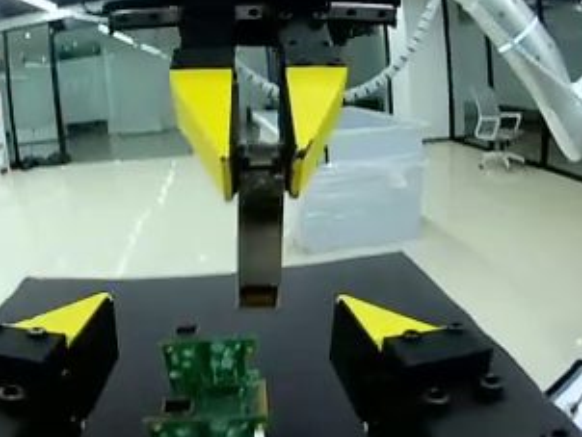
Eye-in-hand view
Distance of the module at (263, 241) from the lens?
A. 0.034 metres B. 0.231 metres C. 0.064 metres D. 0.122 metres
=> D.
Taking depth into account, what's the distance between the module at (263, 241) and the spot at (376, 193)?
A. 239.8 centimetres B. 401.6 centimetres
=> A.
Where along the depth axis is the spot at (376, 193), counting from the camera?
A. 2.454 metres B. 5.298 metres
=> A.
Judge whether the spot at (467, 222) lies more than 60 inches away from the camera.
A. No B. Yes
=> B.
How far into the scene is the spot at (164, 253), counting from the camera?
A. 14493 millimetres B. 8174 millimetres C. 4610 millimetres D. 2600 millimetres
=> D.
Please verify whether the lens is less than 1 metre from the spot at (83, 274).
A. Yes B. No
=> B.
